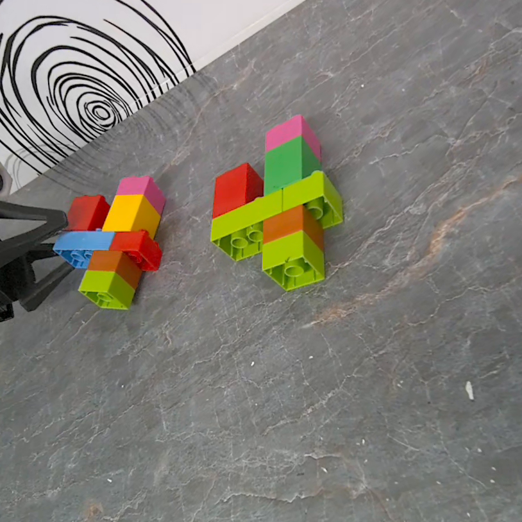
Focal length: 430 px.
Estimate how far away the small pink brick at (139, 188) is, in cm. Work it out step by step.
Actual size: about 4.4 cm
Edges: (122, 180), (165, 200)
Size in the image = sqrt((165 - 122)^2 + (200 - 180)^2) = 47 px
Distance = focal length * actual size / size in the image = 430 * 4.4 / 47 = 40.3 cm
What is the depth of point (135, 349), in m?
0.379
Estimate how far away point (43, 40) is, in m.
0.477
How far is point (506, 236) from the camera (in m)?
0.239
